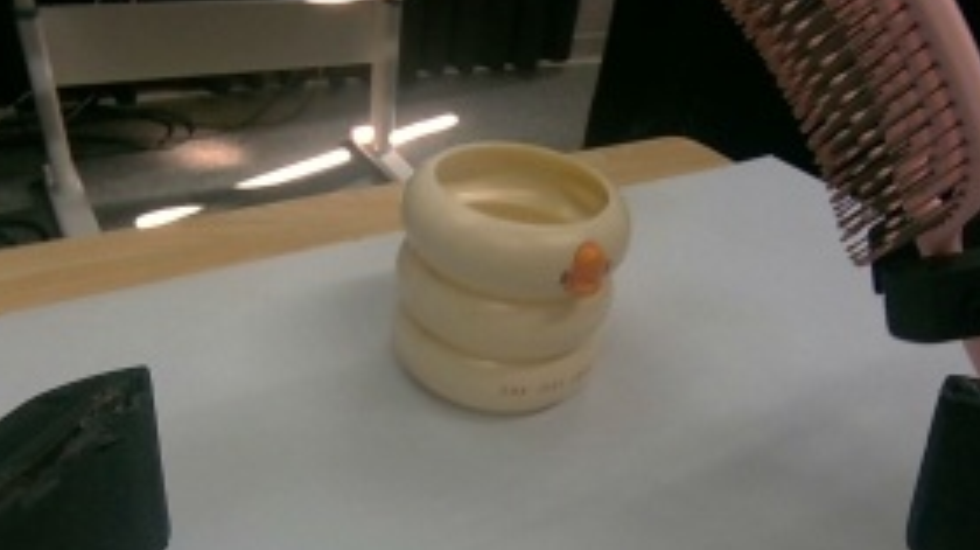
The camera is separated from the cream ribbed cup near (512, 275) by 308 mm.
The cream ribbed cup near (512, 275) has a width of 96 mm.
